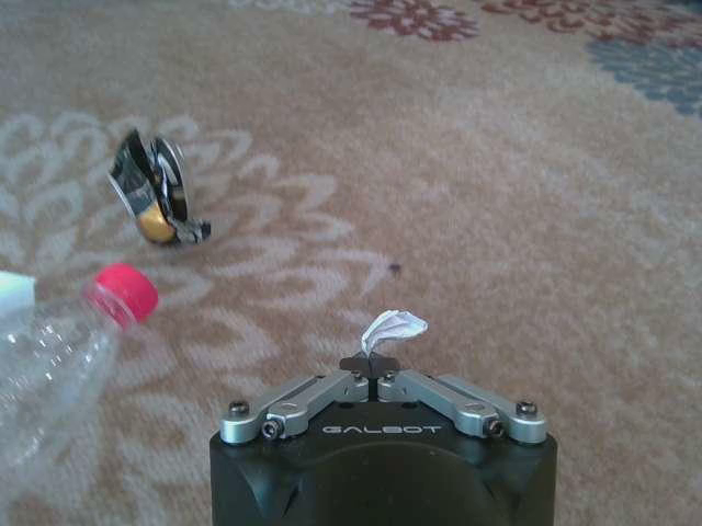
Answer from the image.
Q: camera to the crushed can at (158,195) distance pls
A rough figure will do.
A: Roughly 0.25m from the viewpoint.
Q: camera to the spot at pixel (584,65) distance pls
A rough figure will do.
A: Roughly 0.61m from the viewpoint.
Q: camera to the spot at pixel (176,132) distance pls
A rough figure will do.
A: Roughly 0.38m from the viewpoint.
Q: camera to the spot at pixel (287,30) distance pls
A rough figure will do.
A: Roughly 0.58m from the viewpoint.
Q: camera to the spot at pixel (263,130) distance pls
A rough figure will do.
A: Roughly 0.40m from the viewpoint.
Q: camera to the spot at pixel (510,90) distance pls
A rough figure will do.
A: Roughly 0.52m from the viewpoint.
